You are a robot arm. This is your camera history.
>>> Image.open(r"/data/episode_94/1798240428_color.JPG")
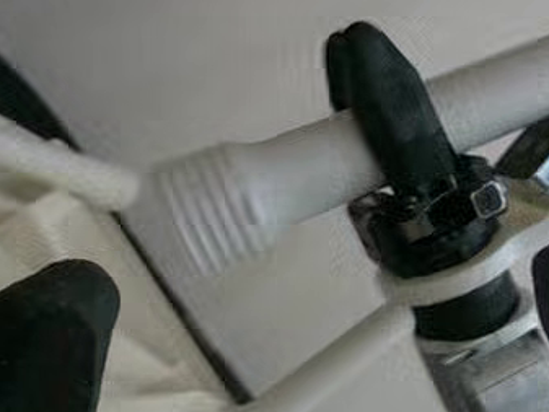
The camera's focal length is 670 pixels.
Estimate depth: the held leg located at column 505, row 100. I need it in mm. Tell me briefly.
Maybe 255 mm.

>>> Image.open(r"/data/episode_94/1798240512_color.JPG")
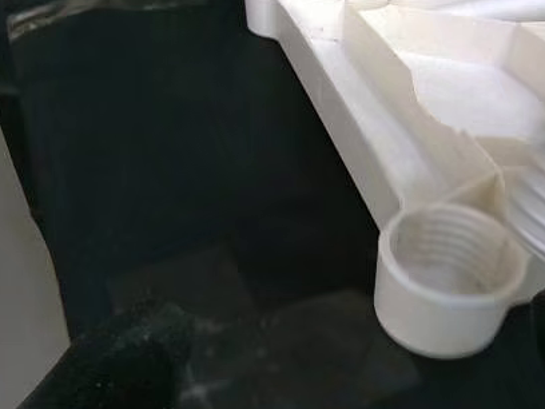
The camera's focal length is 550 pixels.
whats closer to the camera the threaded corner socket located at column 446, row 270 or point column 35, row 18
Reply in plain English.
Should be the threaded corner socket located at column 446, row 270.

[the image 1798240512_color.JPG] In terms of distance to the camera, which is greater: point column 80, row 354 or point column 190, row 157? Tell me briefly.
Point column 190, row 157 is more distant.

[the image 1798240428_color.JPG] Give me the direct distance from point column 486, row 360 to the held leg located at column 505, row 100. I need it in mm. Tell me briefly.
approx 104 mm

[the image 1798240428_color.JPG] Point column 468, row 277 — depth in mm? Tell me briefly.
About 255 mm from the camera.

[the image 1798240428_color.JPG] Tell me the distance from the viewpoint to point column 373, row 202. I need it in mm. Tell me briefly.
Its depth is about 264 mm.

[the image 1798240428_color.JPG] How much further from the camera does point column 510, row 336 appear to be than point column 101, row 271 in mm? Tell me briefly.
Something like 166 mm.

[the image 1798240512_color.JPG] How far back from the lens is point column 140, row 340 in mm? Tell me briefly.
About 83 mm from the camera.

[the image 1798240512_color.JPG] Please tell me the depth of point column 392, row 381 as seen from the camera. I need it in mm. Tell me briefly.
Depth: 204 mm.

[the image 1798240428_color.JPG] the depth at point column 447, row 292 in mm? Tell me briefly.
I'd estimate 259 mm.

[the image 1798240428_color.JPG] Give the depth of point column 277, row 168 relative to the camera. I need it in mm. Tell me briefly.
Close to 236 mm.

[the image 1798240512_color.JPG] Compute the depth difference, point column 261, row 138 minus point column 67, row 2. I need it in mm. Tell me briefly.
Around -169 mm, I think.

